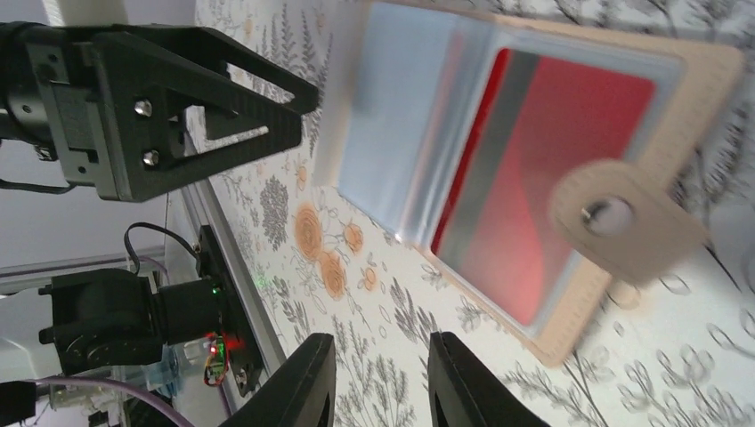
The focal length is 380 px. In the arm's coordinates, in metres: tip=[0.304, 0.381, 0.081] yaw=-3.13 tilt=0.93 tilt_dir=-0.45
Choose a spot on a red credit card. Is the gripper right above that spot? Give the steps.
Red credit card: at (562, 108)
Spot straight below the gripper: (525, 302)
Offset right in the image: about 0.012 m
Offset up in the image: about 0.065 m
Image right, in the arm's axes = (cos(yaw), sin(yaw)) = (cos(-3.13), sin(-3.13)) = (-1.000, -0.012)
Image up, in the arm's axes = (-sin(yaw), cos(yaw)) = (0.012, -1.000)
Move = offset right * image right + offset up * image up = 0.012 * (-1.000, -0.012) + 0.065 * (0.012, -1.000) = (-0.011, -0.065) m
New position = tip + move = (0.304, 0.381) + (-0.011, -0.065) = (0.293, 0.316) m
Length of the move = sqrt((-0.011)^2 + (-0.065)^2) = 0.066 m
Lined up (within 0.02 m)? 0.066 >= 0.02, so no
